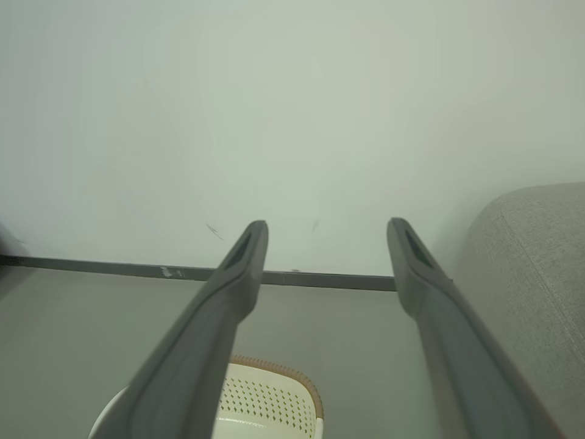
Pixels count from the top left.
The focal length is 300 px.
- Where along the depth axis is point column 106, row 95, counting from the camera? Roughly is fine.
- 61 centimeters
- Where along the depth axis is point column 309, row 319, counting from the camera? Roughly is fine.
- 69 centimeters
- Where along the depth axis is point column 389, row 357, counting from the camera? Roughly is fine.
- 58 centimeters
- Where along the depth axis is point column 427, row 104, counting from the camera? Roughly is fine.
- 46 centimeters
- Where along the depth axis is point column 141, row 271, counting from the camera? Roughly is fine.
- 92 centimeters
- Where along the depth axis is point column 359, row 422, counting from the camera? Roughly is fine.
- 49 centimeters
